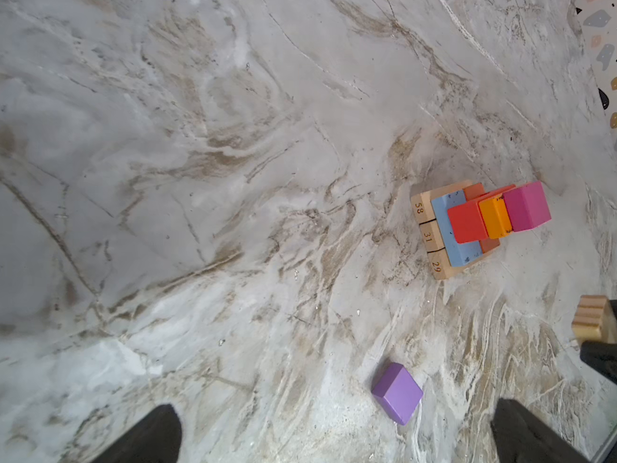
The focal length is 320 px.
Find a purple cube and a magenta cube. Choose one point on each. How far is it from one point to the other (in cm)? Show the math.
Purple cube: pixel (396, 391), depth ≈ 24.4 cm
Magenta cube: pixel (525, 200), depth ≈ 23.2 cm
Offset in the image plane ≈ 16.2 cm
Depth offset = 24.4 − 23.2 = 1.2 cm
Distance = √(offset in the image plane² + depth offset²) = √(16.2² + 1.2²) = 16.2 cm
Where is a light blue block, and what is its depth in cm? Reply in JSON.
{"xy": [465, 254], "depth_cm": 28.4}
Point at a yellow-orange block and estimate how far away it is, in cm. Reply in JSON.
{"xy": [493, 210], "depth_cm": 24.4}
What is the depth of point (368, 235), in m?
0.270
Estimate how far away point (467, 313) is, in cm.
31.6
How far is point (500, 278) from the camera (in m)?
0.350
